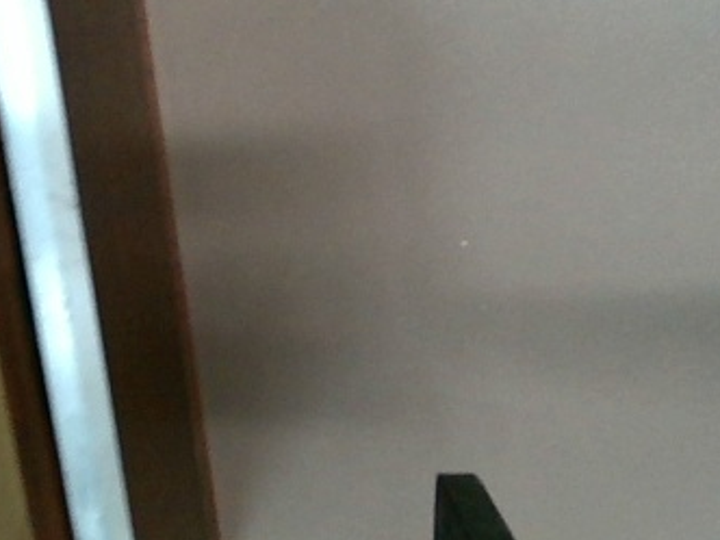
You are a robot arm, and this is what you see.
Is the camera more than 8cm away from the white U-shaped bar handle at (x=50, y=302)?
yes

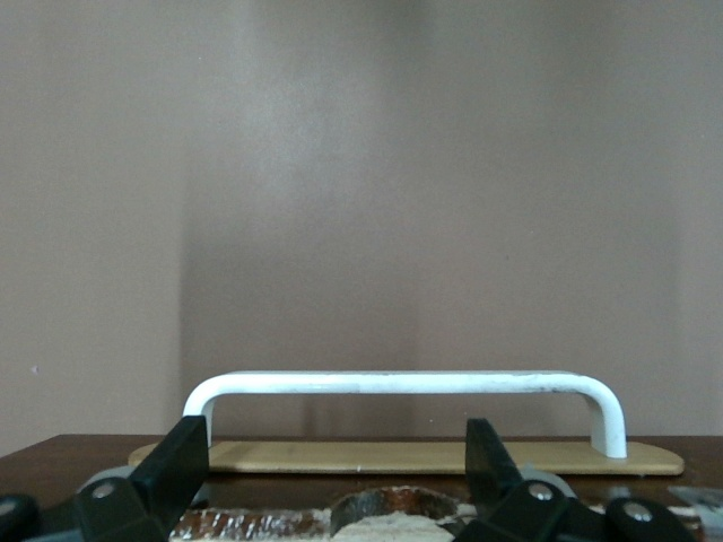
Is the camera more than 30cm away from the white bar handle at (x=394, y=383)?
no

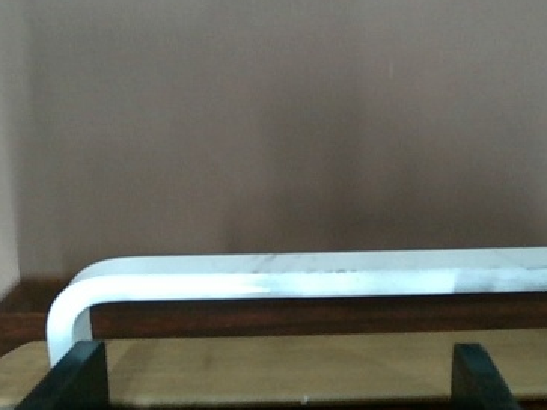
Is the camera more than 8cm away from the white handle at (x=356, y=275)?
yes

